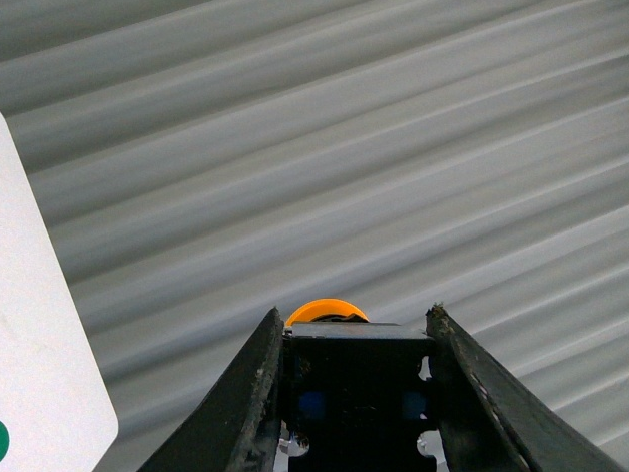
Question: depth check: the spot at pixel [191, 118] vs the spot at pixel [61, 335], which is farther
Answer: In terms of distance to the camera, between the spot at pixel [191, 118] and the spot at pixel [61, 335] the larger belongs to the spot at pixel [191, 118].

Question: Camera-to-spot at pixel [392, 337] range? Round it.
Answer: In this image, the depth of the spot at pixel [392, 337] is roughly 0.09 m.

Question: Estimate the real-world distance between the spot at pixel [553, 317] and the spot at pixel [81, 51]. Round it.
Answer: Between the spot at pixel [553, 317] and the spot at pixel [81, 51], the distance is 1.30 m.

